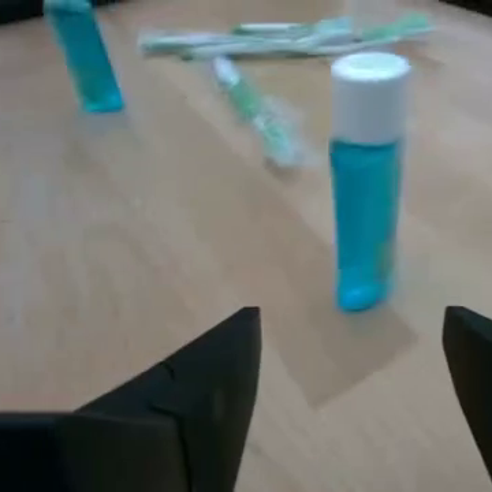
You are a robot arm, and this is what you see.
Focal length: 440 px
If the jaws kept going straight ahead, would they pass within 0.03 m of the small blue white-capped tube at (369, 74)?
No.
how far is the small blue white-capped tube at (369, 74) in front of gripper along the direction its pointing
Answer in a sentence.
Along where the gripper points, the separation between its tips and the small blue white-capped tube at (369, 74) is 0.032 m.
